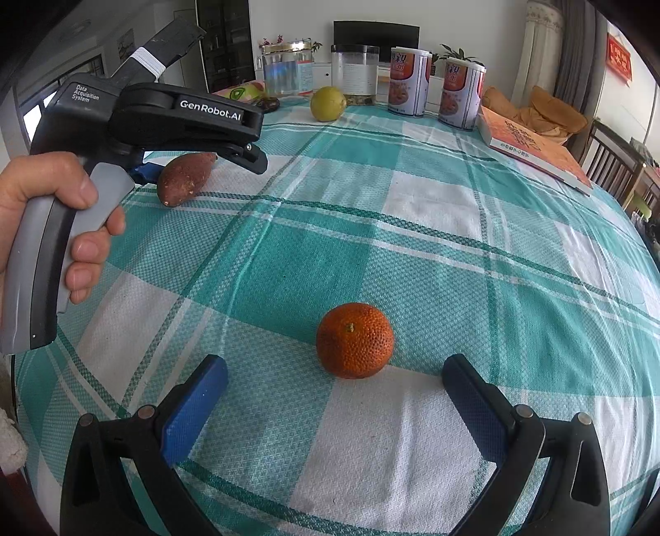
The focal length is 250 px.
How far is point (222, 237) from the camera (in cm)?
15.9
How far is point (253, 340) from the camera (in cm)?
11.7
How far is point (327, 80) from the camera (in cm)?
34.1
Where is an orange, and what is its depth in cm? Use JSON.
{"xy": [355, 340], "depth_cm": 9.2}
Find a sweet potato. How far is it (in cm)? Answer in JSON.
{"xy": [182, 177], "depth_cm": 16.7}
